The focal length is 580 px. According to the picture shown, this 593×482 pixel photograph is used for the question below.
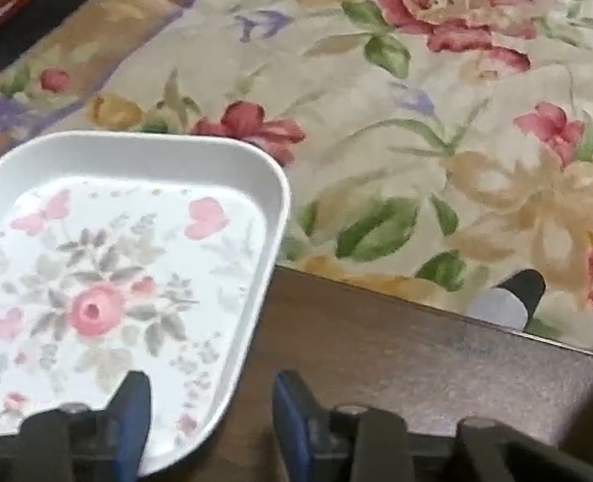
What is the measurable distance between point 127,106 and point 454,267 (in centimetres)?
45.4

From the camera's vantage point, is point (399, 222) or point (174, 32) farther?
point (174, 32)

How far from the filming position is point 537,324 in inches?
19.73

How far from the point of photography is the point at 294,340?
0.20m

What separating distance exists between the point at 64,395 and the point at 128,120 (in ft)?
1.94

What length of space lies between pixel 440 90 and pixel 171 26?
424 mm

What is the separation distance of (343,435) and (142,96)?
70.6 cm

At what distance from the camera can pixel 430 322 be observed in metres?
0.20

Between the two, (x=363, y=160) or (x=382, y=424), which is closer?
(x=382, y=424)

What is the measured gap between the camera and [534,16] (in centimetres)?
83.2

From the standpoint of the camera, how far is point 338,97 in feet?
2.34

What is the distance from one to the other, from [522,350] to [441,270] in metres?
0.36

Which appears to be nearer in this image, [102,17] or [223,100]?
[223,100]

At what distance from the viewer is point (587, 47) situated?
771 millimetres

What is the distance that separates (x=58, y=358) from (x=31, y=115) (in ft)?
2.01

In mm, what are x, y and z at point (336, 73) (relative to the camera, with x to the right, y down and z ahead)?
(55, -218, 747)

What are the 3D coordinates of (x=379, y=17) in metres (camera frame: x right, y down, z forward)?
(0.132, -0.333, 0.834)

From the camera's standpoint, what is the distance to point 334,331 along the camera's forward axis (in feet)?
0.67

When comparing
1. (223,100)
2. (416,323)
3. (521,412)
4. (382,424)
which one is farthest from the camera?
(223,100)

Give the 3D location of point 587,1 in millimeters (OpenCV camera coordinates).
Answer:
(515, -405, 860)

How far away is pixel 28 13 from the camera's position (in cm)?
83.8

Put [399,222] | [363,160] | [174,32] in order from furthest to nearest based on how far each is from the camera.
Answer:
[174,32], [363,160], [399,222]

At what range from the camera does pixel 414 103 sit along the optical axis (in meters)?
0.70
